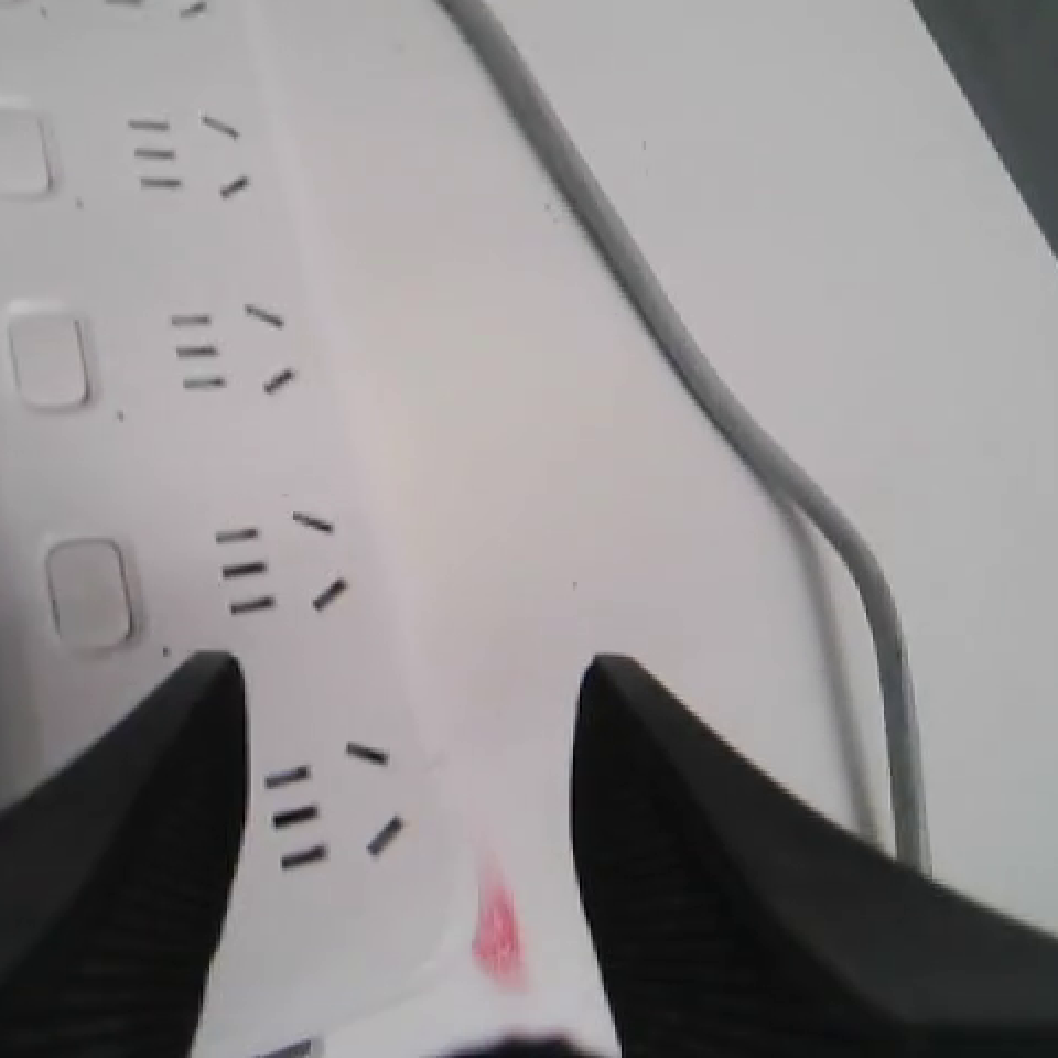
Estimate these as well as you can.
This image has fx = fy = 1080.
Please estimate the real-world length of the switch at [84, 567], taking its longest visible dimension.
0.018 meters
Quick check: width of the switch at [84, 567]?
0.011 meters
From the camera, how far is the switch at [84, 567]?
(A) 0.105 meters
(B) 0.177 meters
B
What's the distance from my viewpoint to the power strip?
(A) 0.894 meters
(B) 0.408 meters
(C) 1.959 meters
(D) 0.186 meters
D
